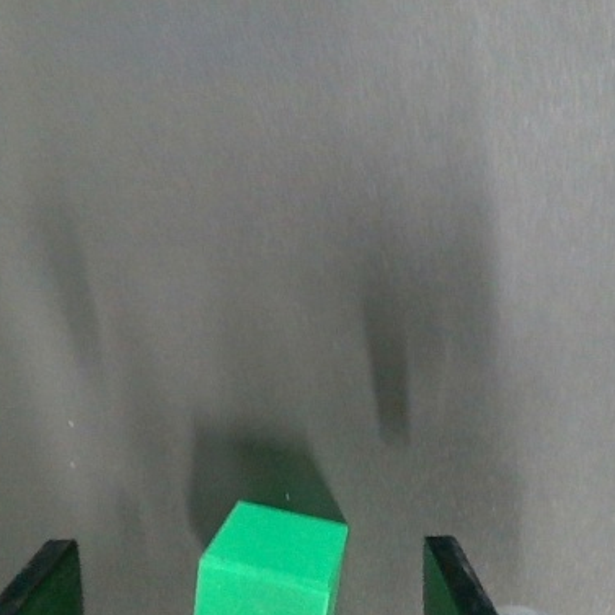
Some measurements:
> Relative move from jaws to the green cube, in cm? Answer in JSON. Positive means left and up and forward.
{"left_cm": -0.4, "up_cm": -0.2, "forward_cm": -0.7}
